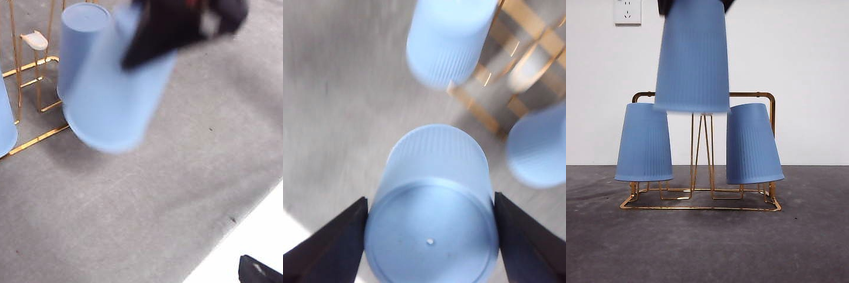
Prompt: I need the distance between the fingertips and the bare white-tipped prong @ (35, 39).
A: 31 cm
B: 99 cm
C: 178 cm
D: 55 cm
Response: A: 31 cm

